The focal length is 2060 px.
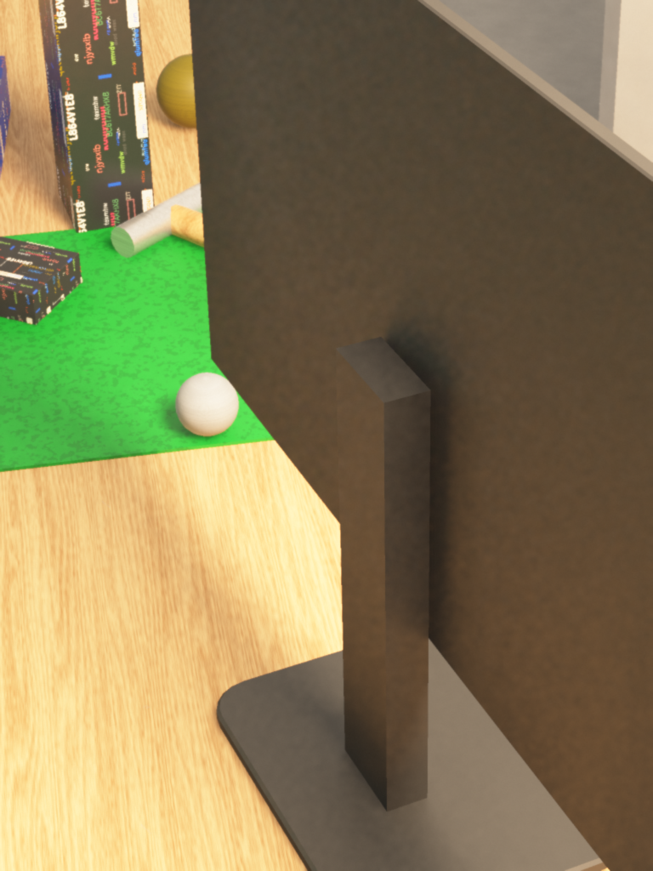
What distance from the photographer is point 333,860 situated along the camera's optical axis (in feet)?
3.624

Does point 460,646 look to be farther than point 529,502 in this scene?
Yes

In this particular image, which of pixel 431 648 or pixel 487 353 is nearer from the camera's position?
pixel 487 353

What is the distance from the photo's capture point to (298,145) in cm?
107.4

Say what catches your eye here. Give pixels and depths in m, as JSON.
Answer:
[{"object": "ball", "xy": [207, 404], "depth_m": 1.426}]

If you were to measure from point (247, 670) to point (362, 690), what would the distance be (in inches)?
5.77

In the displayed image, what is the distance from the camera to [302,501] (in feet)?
4.568

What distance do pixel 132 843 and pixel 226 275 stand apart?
0.343m

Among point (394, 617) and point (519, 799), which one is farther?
point (519, 799)

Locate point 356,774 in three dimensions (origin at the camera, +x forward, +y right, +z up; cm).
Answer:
(115.9, 1.7, -19.1)

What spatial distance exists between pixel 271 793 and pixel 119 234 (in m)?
0.644

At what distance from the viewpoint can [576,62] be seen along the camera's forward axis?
13.125ft

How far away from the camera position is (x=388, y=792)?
1126 mm

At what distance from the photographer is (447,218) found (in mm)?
925

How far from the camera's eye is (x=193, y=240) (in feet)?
5.489

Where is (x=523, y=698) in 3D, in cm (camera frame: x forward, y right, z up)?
(98.5, 9.4, -12.6)

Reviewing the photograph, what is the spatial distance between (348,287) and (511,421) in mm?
175

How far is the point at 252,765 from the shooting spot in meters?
1.167
